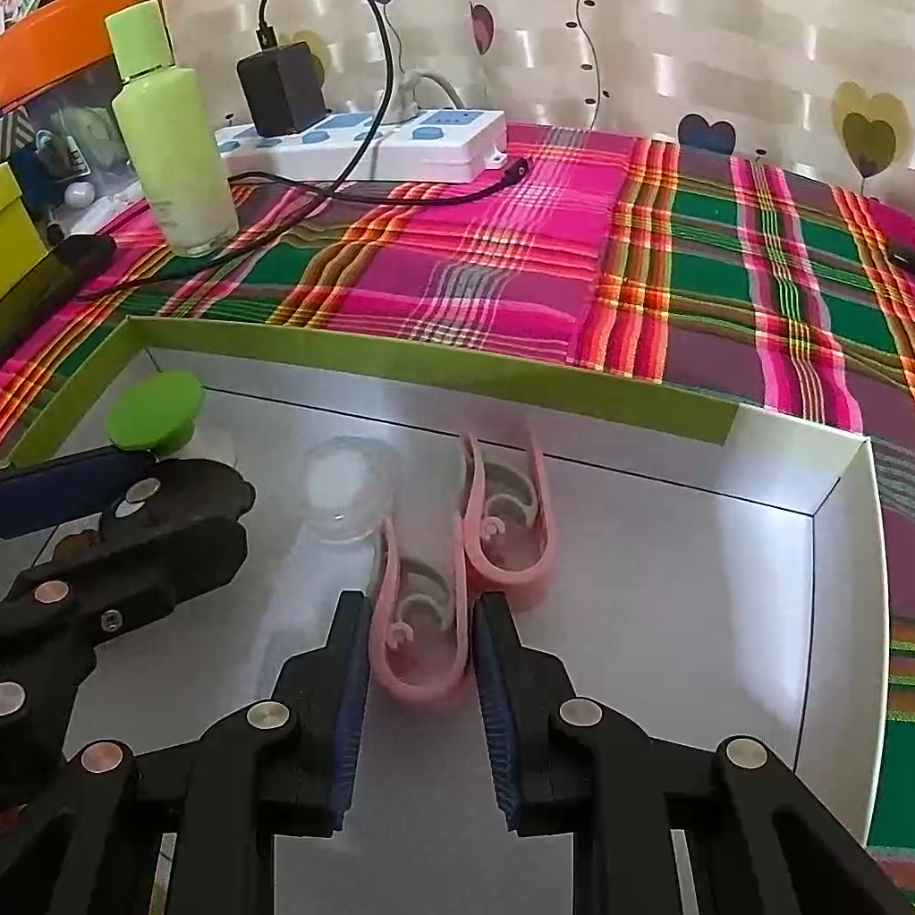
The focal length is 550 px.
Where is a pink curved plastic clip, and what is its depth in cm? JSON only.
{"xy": [421, 612], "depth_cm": 11.8}
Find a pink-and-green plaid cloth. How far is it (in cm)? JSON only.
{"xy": [655, 260], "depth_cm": 21.5}
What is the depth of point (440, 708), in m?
0.118
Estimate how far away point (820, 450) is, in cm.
11.0
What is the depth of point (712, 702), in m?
0.106
